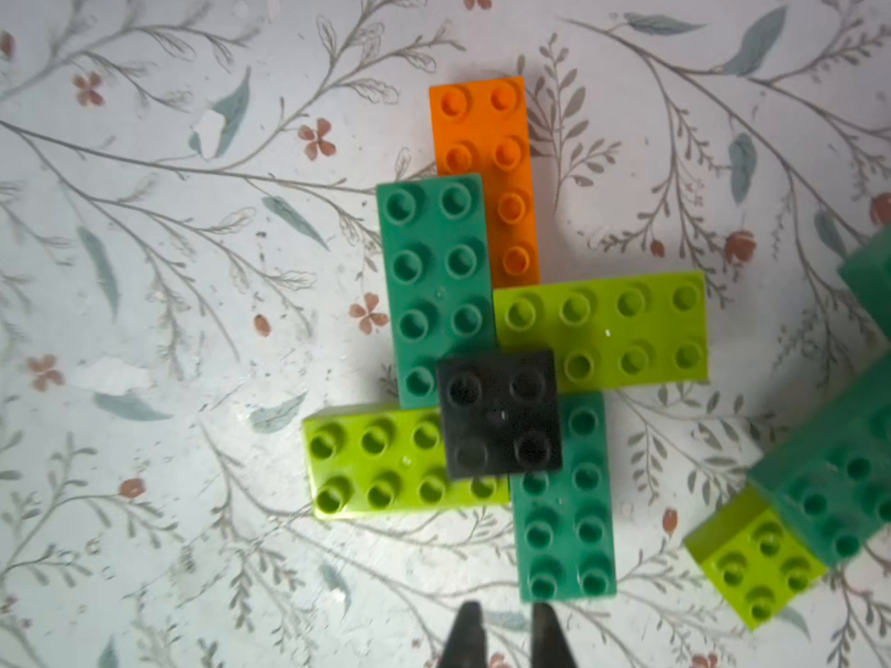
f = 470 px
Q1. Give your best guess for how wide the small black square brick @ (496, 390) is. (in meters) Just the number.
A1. 0.031

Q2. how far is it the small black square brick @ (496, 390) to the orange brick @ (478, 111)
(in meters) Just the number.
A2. 0.090

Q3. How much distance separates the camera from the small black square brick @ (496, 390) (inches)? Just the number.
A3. 4.9

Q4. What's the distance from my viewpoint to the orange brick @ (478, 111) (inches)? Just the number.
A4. 6.1

